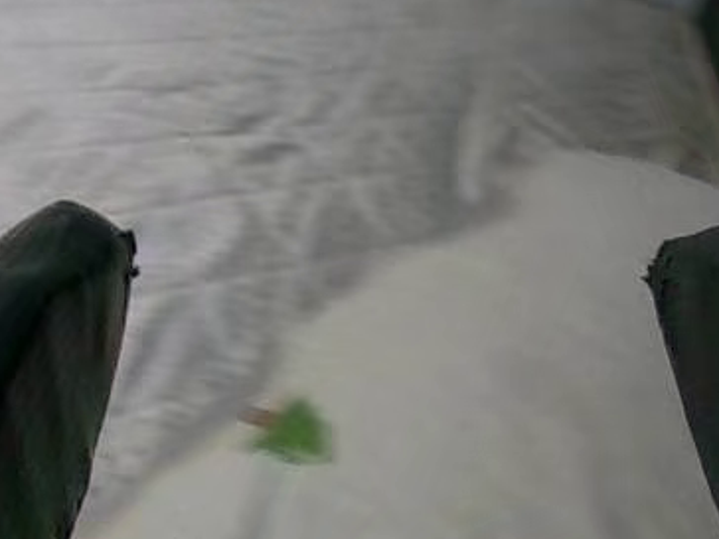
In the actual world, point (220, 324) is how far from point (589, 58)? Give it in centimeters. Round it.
70
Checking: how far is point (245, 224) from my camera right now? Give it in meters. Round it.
0.66
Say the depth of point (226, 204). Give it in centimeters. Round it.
68
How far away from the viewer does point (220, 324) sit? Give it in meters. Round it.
0.58
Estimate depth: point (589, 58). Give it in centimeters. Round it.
106
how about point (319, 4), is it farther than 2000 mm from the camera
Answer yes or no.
no
